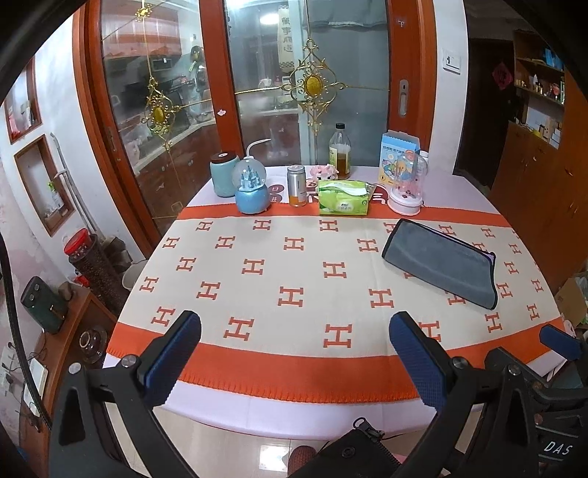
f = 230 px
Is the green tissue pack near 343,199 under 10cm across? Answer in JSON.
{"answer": false}
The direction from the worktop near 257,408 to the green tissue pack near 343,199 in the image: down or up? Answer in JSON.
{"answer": "up"}
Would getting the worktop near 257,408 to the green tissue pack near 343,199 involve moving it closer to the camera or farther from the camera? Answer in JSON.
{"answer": "farther"}
